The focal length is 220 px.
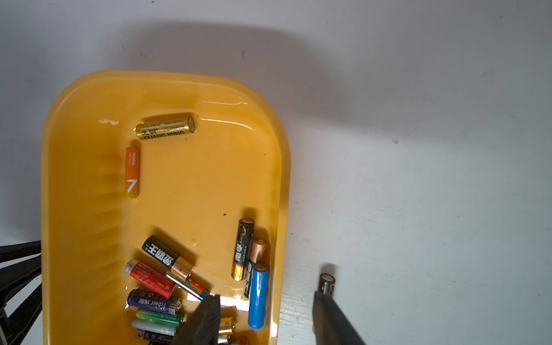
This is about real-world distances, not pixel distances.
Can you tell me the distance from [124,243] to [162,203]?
0.053 m

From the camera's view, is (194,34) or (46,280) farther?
(194,34)

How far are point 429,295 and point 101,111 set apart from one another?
305 millimetres

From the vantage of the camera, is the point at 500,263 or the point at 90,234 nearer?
the point at 90,234

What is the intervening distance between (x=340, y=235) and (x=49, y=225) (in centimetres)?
21.6

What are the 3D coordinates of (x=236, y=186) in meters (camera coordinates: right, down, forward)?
(-0.036, 0.012, 0.198)

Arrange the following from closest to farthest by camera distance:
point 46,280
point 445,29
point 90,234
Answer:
point 46,280 → point 90,234 → point 445,29

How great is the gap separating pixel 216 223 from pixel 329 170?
0.361ft

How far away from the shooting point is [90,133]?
0.532 feet

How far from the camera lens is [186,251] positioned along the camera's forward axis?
0.204 meters

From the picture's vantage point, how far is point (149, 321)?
0.198 metres

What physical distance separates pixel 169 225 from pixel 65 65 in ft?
0.549

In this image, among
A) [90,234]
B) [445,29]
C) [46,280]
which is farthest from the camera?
[445,29]

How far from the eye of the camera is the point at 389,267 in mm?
203

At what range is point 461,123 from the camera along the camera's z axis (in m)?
0.195

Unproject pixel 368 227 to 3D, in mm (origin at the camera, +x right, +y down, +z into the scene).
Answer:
(81, 46, 202)

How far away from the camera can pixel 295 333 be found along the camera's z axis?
20.9 cm

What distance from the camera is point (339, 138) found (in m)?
0.198

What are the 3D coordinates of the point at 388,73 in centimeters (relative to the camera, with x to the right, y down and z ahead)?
(9.3, -7.6, 19.4)

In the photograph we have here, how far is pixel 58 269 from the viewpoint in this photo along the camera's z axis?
0.473ft

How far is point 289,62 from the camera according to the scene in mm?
195
